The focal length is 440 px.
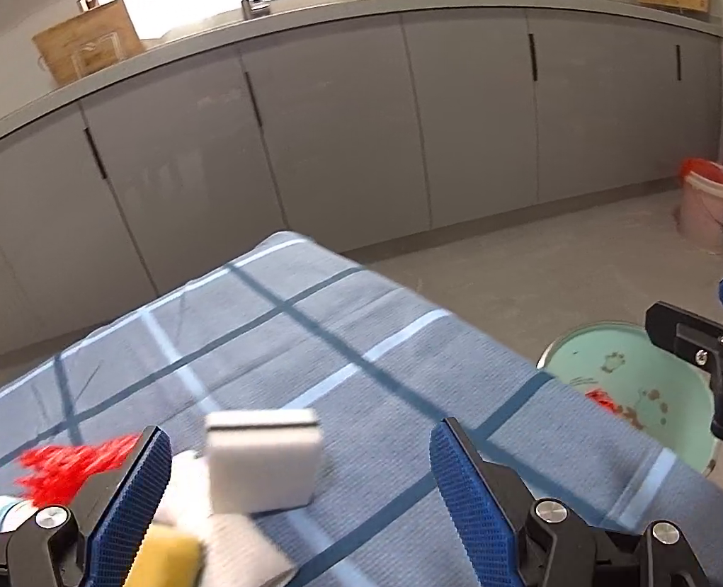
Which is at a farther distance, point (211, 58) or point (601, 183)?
point (601, 183)

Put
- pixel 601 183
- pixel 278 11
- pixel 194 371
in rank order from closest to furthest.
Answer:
pixel 194 371 → pixel 278 11 → pixel 601 183

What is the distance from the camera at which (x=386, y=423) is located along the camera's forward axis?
0.268 meters

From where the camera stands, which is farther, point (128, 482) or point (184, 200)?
point (184, 200)

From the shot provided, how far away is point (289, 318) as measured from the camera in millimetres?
370

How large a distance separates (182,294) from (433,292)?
0.878m

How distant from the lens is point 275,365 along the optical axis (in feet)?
1.058

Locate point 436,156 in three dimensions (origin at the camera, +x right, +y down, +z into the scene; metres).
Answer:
(0.224, -0.392, 1.214)

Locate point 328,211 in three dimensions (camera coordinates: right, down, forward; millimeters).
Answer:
(-89, -231, 1220)

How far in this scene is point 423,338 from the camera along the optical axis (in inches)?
12.97

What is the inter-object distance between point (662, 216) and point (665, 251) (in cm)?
27.5

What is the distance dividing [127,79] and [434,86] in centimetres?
80.0

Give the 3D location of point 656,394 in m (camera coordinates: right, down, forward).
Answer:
(0.363, 0.112, 0.433)

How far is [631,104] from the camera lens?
1.275m

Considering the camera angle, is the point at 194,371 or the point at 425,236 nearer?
the point at 194,371

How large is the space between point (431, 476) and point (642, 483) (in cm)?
12.8

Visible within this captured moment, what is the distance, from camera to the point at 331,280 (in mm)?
413

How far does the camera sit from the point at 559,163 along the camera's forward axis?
4.374 ft

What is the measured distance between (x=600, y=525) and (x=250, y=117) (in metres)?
1.088

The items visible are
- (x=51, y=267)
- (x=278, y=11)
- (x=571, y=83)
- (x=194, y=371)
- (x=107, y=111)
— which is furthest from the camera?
(x=278, y=11)

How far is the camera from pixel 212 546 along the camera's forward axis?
0.188m

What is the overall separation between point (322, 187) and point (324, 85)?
286mm

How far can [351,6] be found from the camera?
92.6 centimetres
